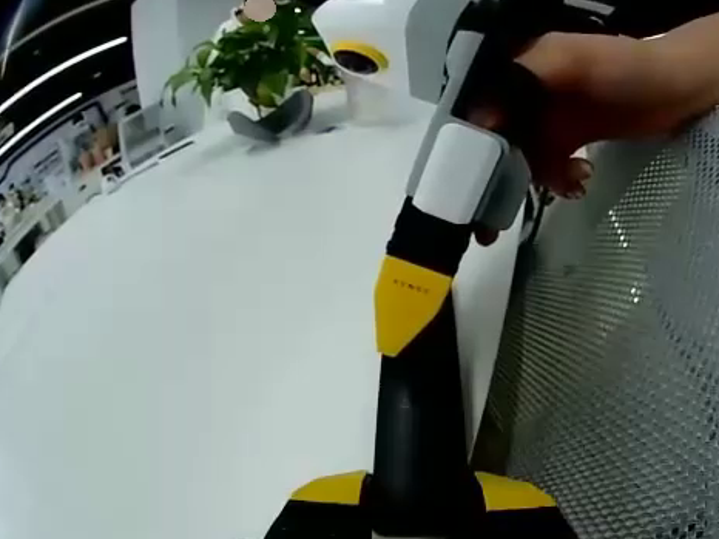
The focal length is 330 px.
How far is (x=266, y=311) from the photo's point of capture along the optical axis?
0.21 meters

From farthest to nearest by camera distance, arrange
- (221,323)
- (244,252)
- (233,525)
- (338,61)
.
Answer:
(244,252)
(221,323)
(338,61)
(233,525)

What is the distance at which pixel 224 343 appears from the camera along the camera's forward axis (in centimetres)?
19.8

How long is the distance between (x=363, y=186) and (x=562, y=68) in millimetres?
272

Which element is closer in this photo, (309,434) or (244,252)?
(309,434)

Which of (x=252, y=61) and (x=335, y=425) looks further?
(x=252, y=61)

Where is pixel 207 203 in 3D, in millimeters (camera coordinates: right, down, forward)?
(-206, -92, 400)

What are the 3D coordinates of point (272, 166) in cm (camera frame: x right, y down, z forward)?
(-13.5, -15.5, 46.3)

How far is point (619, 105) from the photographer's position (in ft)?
0.30

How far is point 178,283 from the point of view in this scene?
0.865 ft

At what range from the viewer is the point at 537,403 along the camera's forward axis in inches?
5.17

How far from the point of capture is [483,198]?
0.10 metres

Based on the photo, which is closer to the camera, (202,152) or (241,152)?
(241,152)

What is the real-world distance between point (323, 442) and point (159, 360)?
0.14 m

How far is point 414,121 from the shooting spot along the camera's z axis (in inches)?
23.02

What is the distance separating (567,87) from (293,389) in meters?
0.19

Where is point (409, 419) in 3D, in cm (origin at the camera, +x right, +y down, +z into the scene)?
(1.9, 6.0, 12.0)

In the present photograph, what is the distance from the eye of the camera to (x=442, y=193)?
104 millimetres

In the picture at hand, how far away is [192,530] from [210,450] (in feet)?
0.15

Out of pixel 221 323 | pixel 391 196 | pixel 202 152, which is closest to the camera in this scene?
pixel 221 323

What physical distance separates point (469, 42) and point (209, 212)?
36.2 centimetres

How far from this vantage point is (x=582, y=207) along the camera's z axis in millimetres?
168

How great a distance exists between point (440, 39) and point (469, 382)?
0.16 meters
